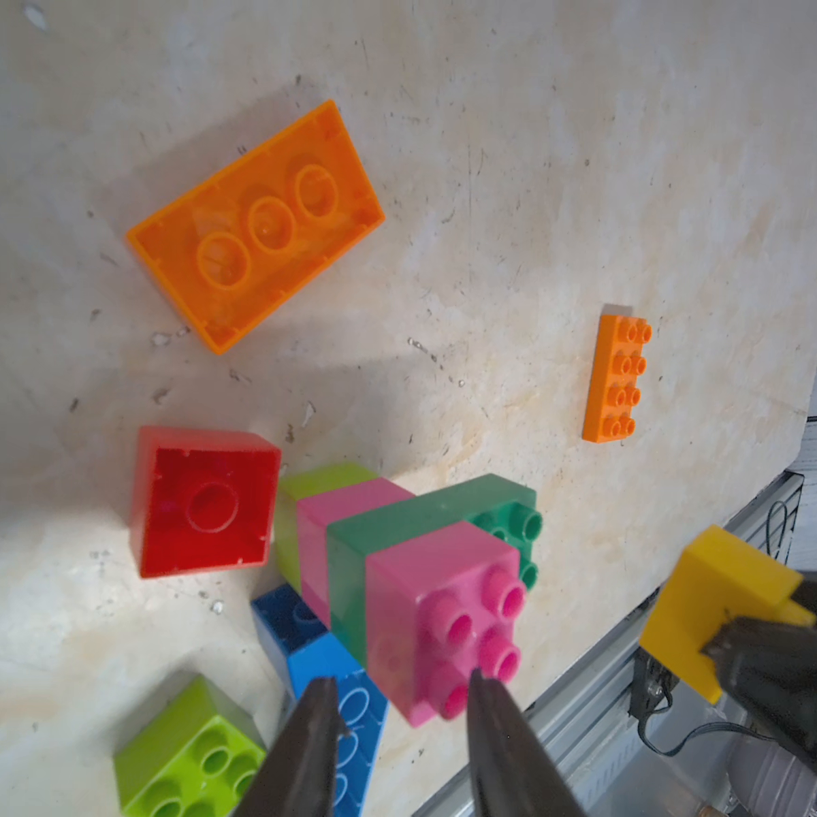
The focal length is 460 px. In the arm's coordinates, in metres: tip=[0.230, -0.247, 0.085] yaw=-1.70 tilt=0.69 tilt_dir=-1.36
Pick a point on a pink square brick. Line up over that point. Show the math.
Pink square brick: at (447, 594)
Where the gripper would land: (393, 692)
Offset right in the picture ≈ 0.009 m
Offset up in the picture ≈ 0.020 m
Picture right, in the arm's axes = (cos(yaw), sin(yaw)) = (cos(-1.70), sin(-1.70)) = (-0.129, -0.992)
Picture up, in the arm's axes = (-sin(yaw), cos(yaw)) = (0.992, -0.129)
Move = offset right × picture right + offset up × picture up = 0.009 × (-0.129, -0.992) + 0.020 × (0.992, -0.129) = (0.019, -0.012) m
Target = tip + move = (0.230, -0.247) + (0.019, -0.012) = (0.249, -0.259) m
Length of the move = √(0.019² + (-0.012)²) = 0.022 m
Lined up already (within 0.02 m)? 0.022 ≥ 0.02, so no
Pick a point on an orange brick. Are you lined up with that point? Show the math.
Orange brick: at (261, 228)
Where the gripper would land: (393, 692)
Offset right in the picture ≈ 0.003 m
Offset up in the picture ≈ 0.091 m
Picture right, in the arm's axes = (cos(yaw), sin(yaw)) = (cos(-1.70), sin(-1.70)) = (-0.129, -0.992)
Picture up, in the arm's axes = (-sin(yaw), cos(yaw)) = (0.992, -0.129)
Move = offset right × picture right + offset up × picture up = 0.003 × (-0.129, -0.992) + 0.091 × (0.992, -0.129) = (0.090, -0.015) m
Target = tip + move = (0.230, -0.247) + (0.090, -0.015) = (0.320, -0.262) m
Length of the move = √(0.090² + (-0.015)²) = 0.091 m
Lined up (within 0.02 m)? 0.091 ≥ 0.02, so no
